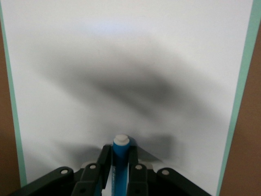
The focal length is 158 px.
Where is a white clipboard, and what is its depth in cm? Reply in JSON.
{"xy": [130, 61], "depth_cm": 14.2}
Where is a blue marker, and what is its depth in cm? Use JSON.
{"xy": [120, 163], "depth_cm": 14.7}
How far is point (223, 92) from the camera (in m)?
0.142
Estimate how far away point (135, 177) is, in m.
0.107
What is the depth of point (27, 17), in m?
0.140
